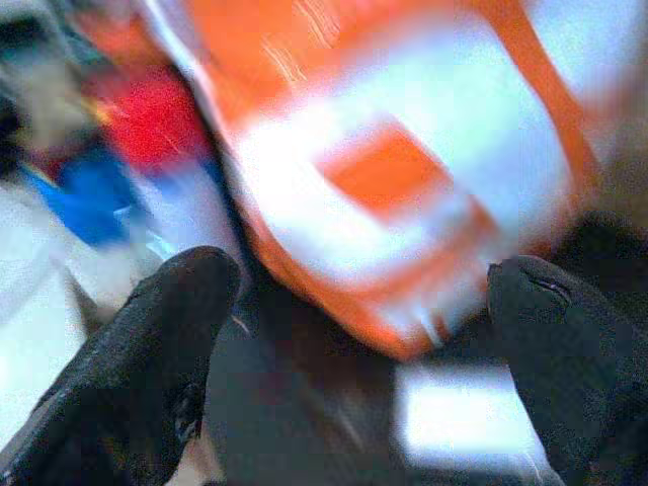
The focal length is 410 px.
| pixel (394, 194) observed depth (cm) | 22.4 |
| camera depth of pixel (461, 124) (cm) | 20.9 |
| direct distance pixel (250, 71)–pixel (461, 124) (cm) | 10.8 |
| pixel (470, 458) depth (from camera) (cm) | 24.0 |
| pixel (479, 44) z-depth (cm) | 19.5 |
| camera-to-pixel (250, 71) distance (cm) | 19.8 |
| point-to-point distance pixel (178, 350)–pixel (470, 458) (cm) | 23.0 |
